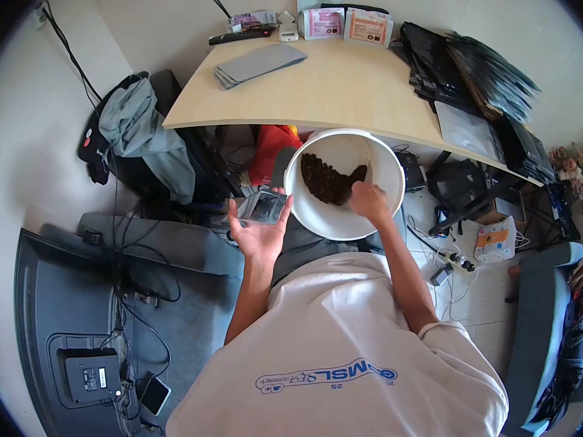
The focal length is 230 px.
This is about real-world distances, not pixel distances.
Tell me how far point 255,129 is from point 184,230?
671 millimetres

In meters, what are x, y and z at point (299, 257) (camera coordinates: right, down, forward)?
(0.017, 0.085, 0.485)

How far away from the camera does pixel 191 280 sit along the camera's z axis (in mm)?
583

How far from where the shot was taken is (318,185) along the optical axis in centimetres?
61.5

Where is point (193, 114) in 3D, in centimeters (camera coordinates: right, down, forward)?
(-20.7, -22.2, 40.5)

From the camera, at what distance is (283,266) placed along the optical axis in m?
0.491

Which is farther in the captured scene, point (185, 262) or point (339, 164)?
point (339, 164)

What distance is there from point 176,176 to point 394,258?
0.674 metres

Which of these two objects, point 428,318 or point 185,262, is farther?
point 185,262

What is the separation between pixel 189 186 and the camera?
73.6 centimetres

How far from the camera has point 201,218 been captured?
2.979 feet

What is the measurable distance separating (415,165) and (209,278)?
1131mm

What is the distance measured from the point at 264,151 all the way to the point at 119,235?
0.701 m

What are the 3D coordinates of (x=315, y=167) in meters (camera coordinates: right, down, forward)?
(0.067, -0.145, 0.627)

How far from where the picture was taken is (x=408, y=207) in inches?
42.25

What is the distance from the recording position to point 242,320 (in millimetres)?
378

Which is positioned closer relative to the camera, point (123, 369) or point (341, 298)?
point (341, 298)

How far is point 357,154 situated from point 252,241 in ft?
1.403

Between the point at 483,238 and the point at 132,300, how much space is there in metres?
1.672

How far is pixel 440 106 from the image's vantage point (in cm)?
37.0

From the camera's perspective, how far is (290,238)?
50.3cm
